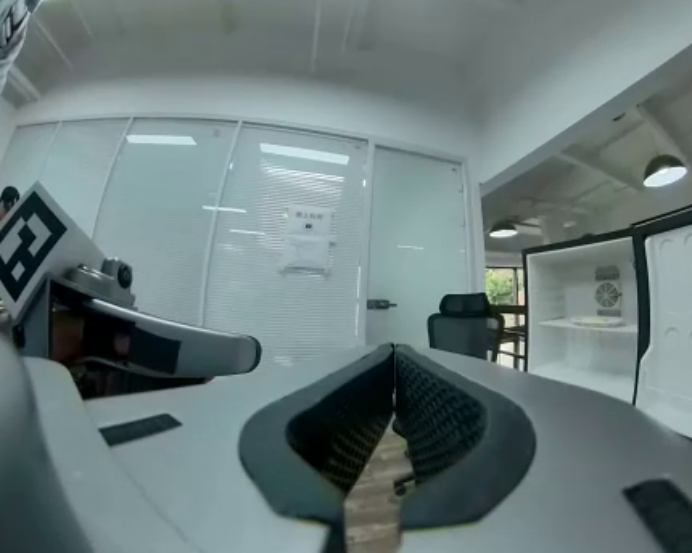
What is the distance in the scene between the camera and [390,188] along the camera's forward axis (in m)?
1.847

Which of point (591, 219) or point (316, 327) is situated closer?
point (316, 327)

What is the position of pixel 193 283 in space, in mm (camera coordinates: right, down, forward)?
(-1056, 79, 1640)

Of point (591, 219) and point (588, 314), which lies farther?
point (591, 219)

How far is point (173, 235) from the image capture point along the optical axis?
1.634 m

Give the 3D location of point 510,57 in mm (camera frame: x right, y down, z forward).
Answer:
(1423, -1961, 1303)

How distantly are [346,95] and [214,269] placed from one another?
1.798 metres

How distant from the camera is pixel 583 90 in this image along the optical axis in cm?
76.5

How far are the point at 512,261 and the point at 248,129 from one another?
439.5 cm

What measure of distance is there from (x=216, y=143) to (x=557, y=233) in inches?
198.63

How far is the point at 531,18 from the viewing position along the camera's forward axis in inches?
36.60

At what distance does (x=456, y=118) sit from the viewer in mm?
1953

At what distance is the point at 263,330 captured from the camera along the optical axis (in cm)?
167.6

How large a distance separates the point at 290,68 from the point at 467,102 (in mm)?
1895

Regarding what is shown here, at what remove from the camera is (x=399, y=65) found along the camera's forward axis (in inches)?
75.10

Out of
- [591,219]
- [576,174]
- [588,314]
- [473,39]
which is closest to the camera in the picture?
[588,314]

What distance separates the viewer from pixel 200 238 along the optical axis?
5.436ft

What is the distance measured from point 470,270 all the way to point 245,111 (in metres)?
2.332

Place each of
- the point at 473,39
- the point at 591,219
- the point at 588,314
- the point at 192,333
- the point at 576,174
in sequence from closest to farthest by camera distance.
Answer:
the point at 192,333
the point at 588,314
the point at 473,39
the point at 576,174
the point at 591,219

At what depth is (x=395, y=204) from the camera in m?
1.846

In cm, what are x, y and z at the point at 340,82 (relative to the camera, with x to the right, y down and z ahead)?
(-12.7, -175.7, 182.4)

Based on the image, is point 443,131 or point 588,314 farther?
point 443,131

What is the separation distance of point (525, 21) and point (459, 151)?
4.667 ft
